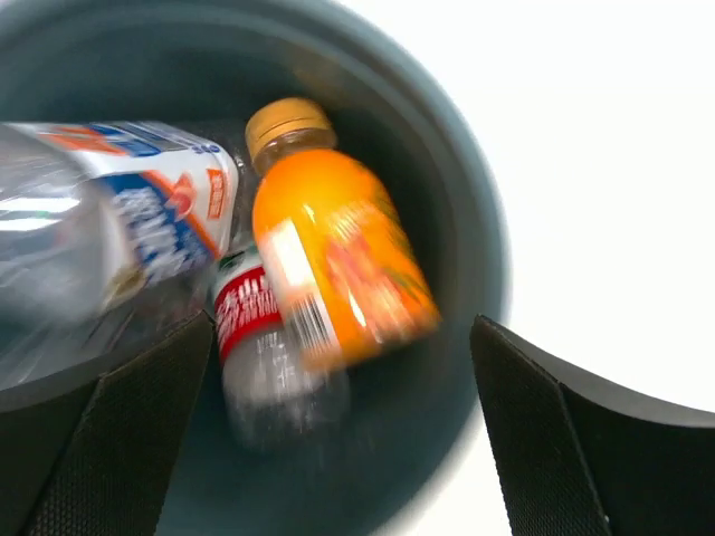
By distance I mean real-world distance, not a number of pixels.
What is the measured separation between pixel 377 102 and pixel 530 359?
130 millimetres

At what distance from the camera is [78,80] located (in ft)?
0.563

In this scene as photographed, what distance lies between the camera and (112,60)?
0.172 m

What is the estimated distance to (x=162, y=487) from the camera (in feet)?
0.378

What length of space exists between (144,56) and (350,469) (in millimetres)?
199

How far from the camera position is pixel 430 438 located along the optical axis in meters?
0.182

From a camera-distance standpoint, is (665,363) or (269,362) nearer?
(269,362)

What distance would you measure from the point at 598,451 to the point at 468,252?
0.119m

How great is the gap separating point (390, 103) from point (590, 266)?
0.878 feet

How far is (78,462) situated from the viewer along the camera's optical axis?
81 mm

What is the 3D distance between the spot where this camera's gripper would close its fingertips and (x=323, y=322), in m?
0.023

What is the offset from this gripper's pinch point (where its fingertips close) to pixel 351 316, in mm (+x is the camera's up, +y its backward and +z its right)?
(0, -20, 4)

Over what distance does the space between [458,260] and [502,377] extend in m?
0.081

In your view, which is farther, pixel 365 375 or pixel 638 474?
pixel 365 375

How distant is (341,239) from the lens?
0.567 ft

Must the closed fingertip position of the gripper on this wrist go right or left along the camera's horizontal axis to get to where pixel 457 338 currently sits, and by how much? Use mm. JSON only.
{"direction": "right", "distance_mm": 49}

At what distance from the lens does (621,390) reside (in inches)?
3.34

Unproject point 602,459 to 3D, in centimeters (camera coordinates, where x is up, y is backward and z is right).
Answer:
(-2.9, -6.9, 3.9)

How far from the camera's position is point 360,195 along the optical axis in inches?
7.13

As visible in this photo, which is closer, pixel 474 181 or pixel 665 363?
pixel 474 181

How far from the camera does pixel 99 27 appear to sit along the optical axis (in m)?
0.156

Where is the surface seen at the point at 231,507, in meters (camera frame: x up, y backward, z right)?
(-0.105, -0.196, -0.057)

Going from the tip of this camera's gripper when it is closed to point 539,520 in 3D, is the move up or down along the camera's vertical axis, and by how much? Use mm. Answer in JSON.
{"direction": "down", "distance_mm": 37}

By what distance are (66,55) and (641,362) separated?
44.4 centimetres

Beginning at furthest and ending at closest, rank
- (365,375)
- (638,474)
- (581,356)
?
(581,356), (365,375), (638,474)

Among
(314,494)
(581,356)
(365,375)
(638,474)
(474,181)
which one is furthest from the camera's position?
(581,356)

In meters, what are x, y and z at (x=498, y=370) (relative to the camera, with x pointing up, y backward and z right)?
(-0.026, -0.120, 0.039)
